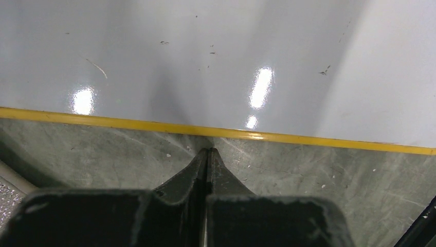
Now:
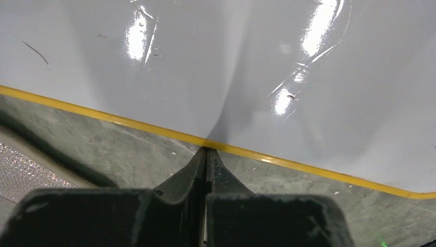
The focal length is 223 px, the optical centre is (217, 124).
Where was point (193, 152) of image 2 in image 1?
[189, 152]
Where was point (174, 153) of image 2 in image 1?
[168, 155]
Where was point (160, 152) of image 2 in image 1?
[153, 156]
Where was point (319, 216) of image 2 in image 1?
on the gripper
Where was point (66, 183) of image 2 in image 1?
hidden
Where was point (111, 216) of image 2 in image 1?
on the gripper
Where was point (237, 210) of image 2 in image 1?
on the gripper
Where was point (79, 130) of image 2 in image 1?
[63, 134]
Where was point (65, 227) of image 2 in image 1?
on the gripper
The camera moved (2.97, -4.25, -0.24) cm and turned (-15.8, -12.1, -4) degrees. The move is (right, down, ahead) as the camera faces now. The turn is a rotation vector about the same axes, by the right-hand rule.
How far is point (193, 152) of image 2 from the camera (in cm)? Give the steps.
In image 1: (189, 152)
Lens distortion: small
With the camera's turn undone = (189, 152) rotated by (15.8, 12.1, 4) degrees = (237, 90)
Shift in y = 90 - 152 = -62 px
Pixels from centre = 90 - 124 = -34 px
Depth = (focal length * move down - pixels from centre * move ahead) / shift = (223 * (-4.25) - (-34) * (-0.24)) / (-62) = (-947.75 - 8.16) / (-62) = -955.91 / (-62) = 15.4 cm
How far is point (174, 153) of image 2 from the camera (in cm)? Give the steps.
In image 1: (168, 155)
Lens distortion: small
With the camera's turn undone = (168, 155) rotated by (15.8, 12.1, 4) degrees = (216, 91)
Shift in y = 91 - 153 = -62 px
Pixels from centre = 91 - 124 = -33 px
Depth = (focal length * move down - pixels from centre * move ahead) / shift = (223 * (-4.25) - (-33) * (-0.24)) / (-62) = (-947.75 - 7.92) / (-62) = -955.67 / (-62) = 15.4 cm
